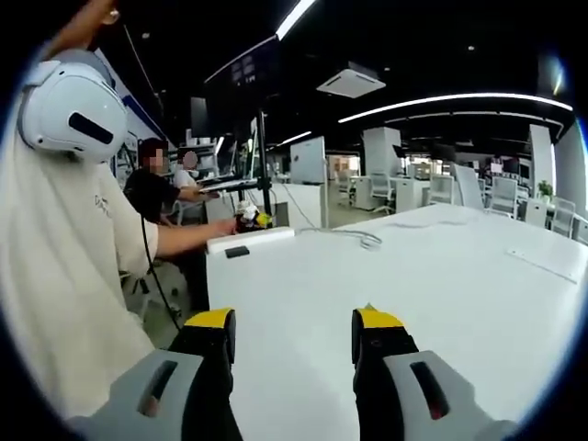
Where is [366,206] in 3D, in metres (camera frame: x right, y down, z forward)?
(1.650, -0.389, 4.182)

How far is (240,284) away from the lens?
28.8 centimetres

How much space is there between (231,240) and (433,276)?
1.425ft

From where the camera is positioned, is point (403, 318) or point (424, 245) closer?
point (403, 318)

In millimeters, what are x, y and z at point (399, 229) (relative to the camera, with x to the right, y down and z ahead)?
(307, 17, 503)

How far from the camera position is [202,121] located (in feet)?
3.691

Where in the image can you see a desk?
(220, 184)

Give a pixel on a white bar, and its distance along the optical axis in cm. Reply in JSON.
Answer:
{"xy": [254, 238], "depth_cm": 46.8}

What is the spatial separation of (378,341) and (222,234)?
55.2 centimetres

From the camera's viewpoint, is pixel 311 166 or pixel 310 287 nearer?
pixel 310 287

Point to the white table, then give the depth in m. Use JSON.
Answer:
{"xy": [404, 276], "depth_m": 0.270}

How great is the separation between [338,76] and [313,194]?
2066 mm

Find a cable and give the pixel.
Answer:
(366, 242)

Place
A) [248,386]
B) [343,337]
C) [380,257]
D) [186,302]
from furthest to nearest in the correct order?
[186,302] > [380,257] > [343,337] > [248,386]

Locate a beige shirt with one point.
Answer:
(65, 276)

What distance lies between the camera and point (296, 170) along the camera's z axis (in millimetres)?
2948

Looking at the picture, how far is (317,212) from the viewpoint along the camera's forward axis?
213.6 centimetres

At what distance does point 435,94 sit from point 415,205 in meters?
2.492

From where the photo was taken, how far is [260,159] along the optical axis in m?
0.966

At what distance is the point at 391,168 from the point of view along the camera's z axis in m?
5.779

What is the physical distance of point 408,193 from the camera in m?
3.032

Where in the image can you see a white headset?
(69,106)

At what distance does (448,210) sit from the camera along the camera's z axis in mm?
686
